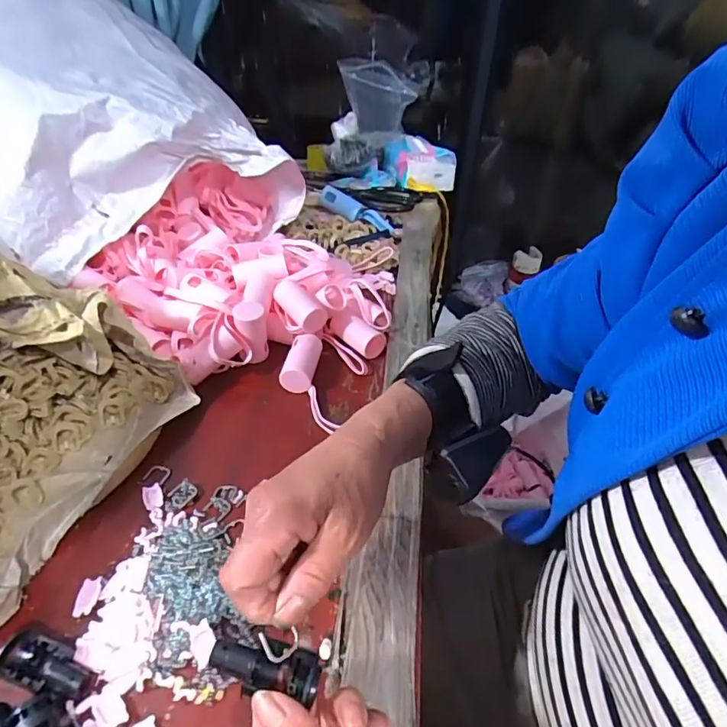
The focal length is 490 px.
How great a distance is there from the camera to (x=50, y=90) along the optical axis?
52.1 centimetres

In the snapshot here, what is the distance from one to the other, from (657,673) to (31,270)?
62.3cm

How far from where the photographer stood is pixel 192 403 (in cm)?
45.9

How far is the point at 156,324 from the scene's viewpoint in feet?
1.713

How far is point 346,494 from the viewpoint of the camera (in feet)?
0.812

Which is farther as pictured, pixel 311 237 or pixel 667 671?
pixel 311 237

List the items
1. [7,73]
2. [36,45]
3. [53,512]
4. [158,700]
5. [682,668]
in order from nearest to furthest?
[682,668] → [158,700] → [53,512] → [7,73] → [36,45]

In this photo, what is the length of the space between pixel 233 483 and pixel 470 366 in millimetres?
220

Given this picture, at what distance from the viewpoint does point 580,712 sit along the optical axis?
25.4 cm

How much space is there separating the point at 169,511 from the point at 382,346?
0.854 ft

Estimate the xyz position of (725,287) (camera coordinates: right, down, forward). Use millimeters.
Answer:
(144, -30, 194)

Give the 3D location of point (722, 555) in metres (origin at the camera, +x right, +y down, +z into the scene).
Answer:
(0.121, 0.065, 0.165)

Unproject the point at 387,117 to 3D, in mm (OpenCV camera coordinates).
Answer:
(45, -465, 920)

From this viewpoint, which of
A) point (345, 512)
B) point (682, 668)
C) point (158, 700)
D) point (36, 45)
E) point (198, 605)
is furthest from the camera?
point (36, 45)

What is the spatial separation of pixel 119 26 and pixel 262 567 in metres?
0.769

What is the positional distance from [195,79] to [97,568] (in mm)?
625

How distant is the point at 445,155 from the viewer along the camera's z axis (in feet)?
2.709

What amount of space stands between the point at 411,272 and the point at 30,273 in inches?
17.10

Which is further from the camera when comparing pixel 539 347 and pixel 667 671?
pixel 539 347

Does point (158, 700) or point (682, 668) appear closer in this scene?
point (682, 668)

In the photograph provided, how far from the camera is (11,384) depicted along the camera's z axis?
42.1 centimetres

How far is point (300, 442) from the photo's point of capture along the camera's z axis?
444 mm

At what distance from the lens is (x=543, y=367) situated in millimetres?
339
